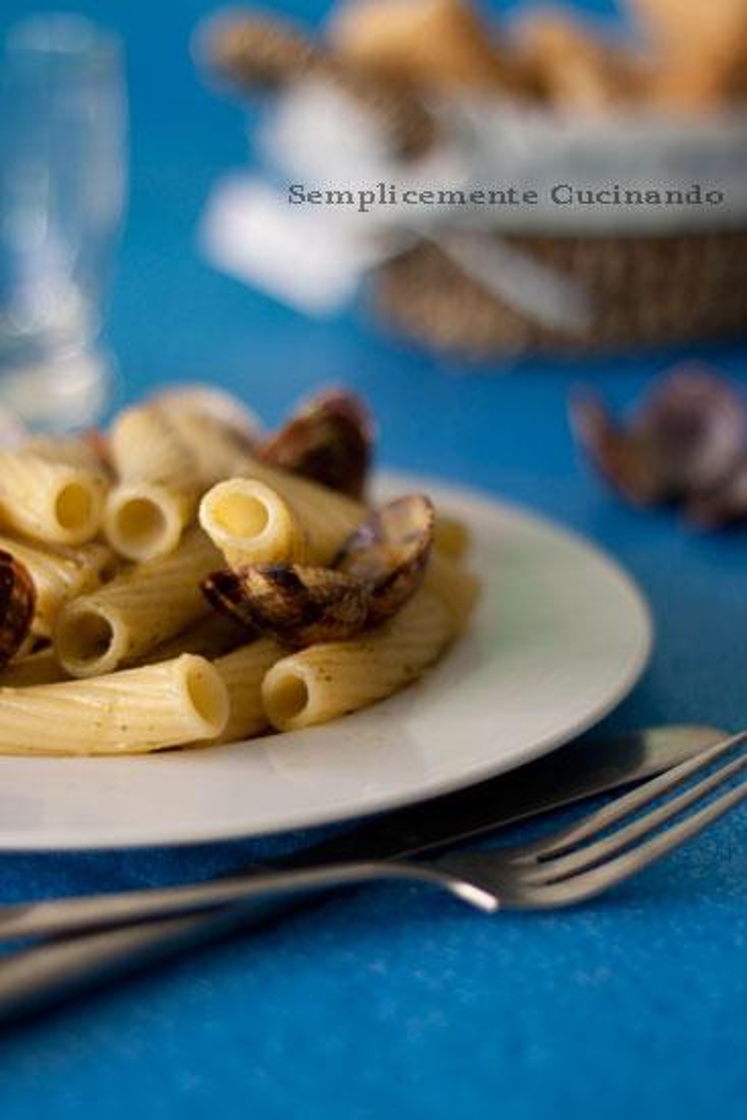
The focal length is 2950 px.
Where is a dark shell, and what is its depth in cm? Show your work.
Position in the image: (292, 601)
Edge pixels: (204, 589), (367, 613)
Size in pixels = √((367 - 204)² + (613 - 589)²) = 165 px
Real size ≈ 3.3 cm
Depth = focal length · real size / size in pixels = 2950 · 3.3 / 165 = 59.0 cm
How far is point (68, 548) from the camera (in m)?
0.618
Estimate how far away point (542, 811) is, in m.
0.586
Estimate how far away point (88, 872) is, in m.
0.571
